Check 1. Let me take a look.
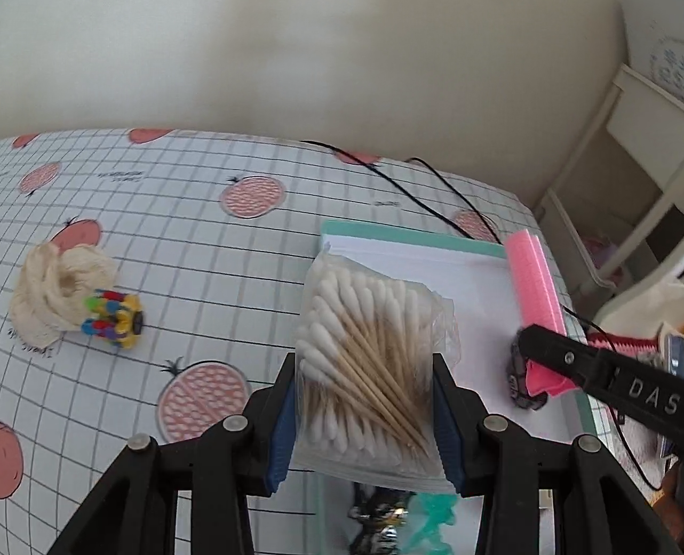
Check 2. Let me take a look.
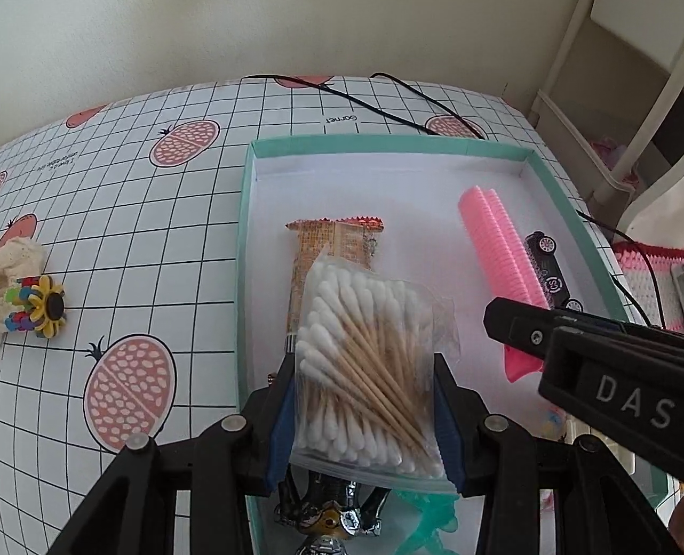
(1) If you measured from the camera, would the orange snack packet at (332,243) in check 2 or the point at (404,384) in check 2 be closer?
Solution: point at (404,384) in check 2
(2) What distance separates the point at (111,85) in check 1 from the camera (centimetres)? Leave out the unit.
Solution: 36.6
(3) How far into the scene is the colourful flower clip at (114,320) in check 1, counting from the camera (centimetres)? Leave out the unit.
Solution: 18.2
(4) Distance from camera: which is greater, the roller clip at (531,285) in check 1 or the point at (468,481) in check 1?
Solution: roller clip at (531,285) in check 1
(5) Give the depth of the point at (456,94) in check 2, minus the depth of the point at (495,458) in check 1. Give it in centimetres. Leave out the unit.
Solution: 26.8
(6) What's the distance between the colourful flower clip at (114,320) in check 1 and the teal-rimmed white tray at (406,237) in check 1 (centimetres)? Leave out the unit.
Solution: 24.9
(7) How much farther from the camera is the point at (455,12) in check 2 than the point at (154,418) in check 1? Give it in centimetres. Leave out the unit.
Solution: 12.7
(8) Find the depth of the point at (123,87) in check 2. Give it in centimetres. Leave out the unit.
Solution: 34.1
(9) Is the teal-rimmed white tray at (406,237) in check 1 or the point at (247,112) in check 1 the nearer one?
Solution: teal-rimmed white tray at (406,237) in check 1
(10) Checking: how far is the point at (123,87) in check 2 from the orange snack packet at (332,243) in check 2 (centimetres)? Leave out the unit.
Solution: 44.7
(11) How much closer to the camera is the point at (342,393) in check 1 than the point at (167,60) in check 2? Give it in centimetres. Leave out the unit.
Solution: 22.6
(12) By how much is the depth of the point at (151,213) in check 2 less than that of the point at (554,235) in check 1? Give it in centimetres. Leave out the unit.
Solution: 26.1
